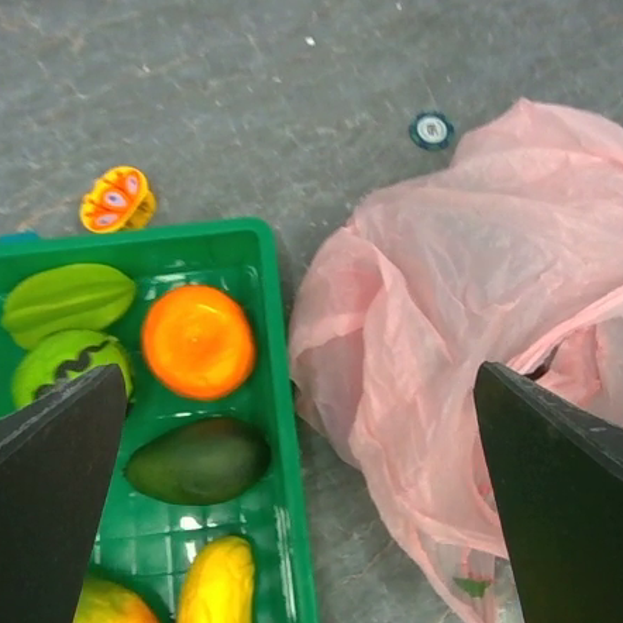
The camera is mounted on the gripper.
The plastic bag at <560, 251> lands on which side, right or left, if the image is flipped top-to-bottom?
right
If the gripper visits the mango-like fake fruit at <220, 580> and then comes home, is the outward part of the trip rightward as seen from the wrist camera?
no
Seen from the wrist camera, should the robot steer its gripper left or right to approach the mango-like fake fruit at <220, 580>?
left
